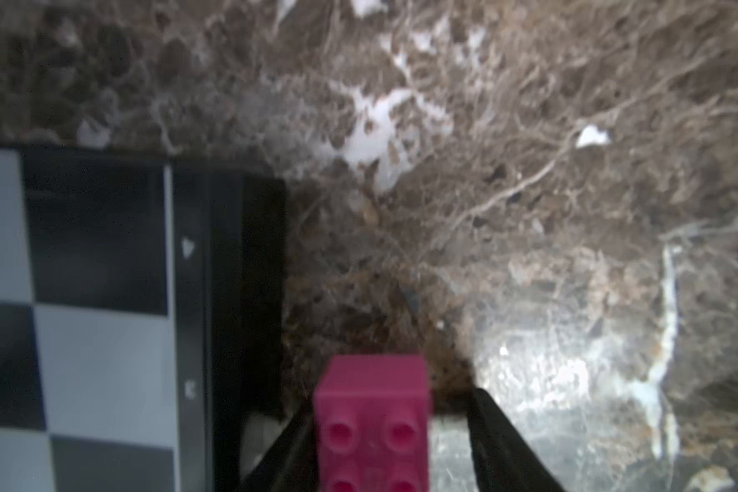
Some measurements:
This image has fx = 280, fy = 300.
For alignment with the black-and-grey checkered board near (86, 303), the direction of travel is left.
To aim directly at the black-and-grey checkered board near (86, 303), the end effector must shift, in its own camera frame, up.
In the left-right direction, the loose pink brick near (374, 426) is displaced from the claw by 5 millimeters left.
